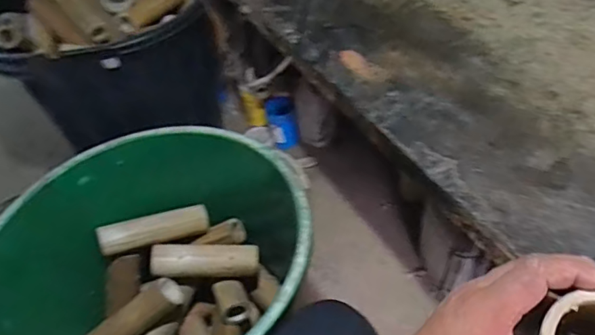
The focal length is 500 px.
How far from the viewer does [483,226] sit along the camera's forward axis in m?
0.647

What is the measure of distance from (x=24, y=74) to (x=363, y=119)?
0.682 meters

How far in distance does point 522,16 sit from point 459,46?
0.557 feet

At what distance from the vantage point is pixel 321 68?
2.977 ft

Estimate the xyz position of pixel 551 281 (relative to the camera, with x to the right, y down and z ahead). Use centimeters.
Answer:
(14.3, 6.4, 26.8)

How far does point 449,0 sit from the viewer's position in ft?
3.350

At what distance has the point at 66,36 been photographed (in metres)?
1.219

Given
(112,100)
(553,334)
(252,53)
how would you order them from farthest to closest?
(252,53) → (112,100) → (553,334)

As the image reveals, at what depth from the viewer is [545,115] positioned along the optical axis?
77.3 cm

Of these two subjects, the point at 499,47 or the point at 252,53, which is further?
the point at 252,53

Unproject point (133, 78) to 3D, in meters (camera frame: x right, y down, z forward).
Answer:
(-0.355, -0.193, 1.145)

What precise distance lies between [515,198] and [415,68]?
320mm

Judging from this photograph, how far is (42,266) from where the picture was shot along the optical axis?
0.767 m

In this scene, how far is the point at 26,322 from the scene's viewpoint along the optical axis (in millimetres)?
751

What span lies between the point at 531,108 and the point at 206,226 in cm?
60.6

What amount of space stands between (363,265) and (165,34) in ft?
2.287

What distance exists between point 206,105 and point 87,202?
0.586 meters

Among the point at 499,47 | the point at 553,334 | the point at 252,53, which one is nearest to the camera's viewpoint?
the point at 553,334

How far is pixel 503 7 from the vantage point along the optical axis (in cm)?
99.3

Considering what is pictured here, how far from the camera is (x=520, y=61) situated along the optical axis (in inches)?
34.05

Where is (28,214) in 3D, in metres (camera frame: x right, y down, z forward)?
(-0.385, 0.069, 0.761)

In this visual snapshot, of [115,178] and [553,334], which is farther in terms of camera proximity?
[115,178]
